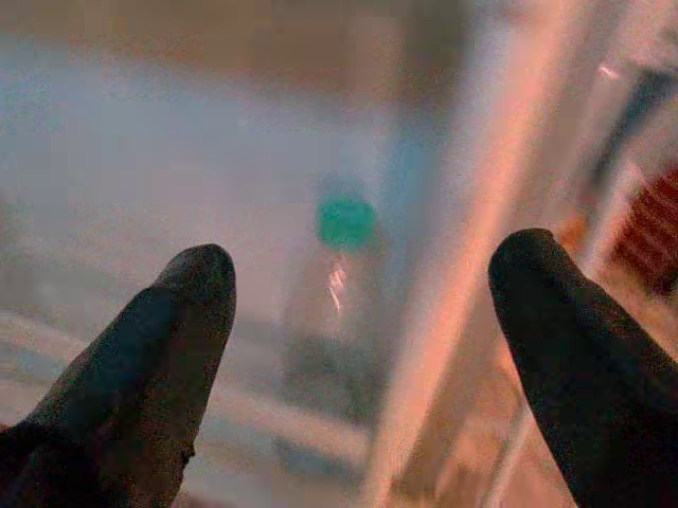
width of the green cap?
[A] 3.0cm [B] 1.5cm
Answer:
[A]
